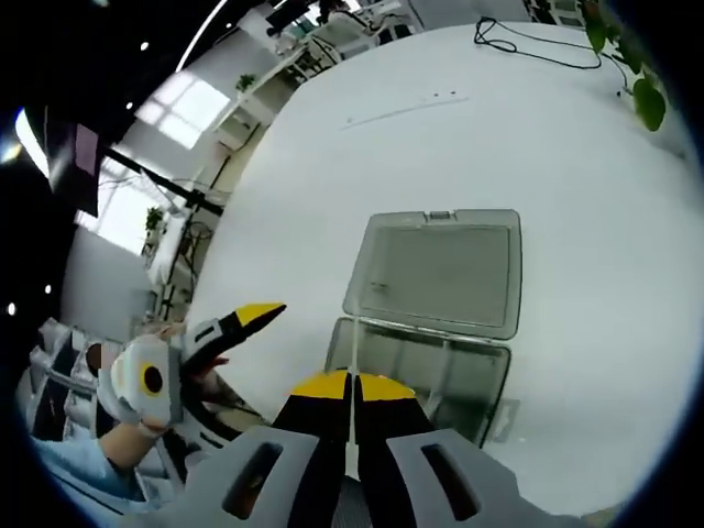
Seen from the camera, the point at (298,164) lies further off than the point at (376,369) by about 251 millimetres.
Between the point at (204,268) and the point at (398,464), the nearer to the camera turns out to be the point at (398,464).
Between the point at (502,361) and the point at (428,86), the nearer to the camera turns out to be the point at (502,361).
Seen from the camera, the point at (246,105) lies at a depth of 2641 millimetres.
